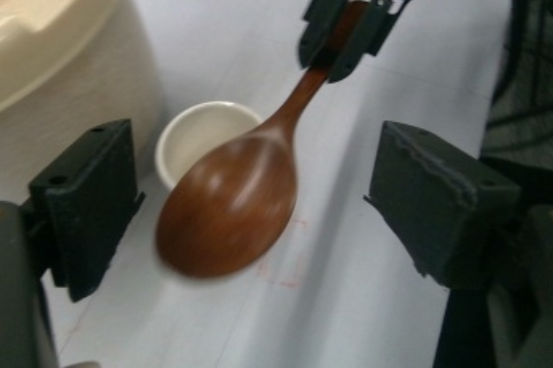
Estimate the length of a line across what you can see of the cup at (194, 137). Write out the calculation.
True size: about 5.7 cm
Opposite edges: (156, 166), (238, 105)
Size in the image = sqrt((238 - 156)^2 + (166 - 105)^2) = 102 px
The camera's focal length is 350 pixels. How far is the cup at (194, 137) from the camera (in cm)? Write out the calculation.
Depth = focal length * true size / size in the image = 350 * 5.7 / 102 = 19.6 cm
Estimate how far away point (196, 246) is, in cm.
12.7
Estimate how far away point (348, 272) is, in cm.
22.0
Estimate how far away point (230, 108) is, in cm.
20.2
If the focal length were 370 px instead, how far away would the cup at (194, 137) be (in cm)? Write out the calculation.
Depth = focal length * true size / size in the image = 370 * 5.7 / 102 = 20.7 cm
